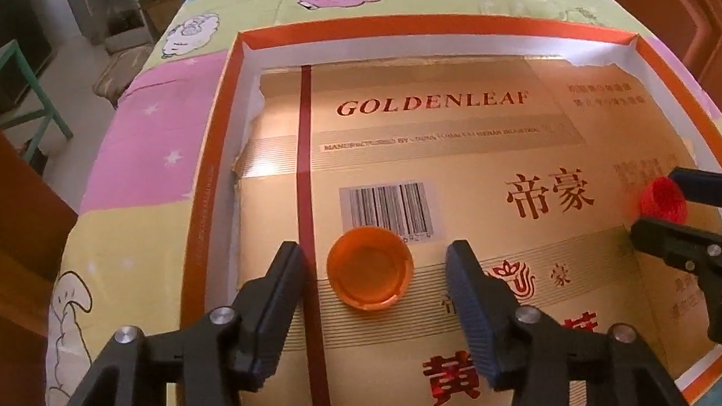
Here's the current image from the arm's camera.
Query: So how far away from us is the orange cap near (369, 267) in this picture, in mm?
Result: 114 millimeters
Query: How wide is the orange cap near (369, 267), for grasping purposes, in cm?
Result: 3.0 centimeters
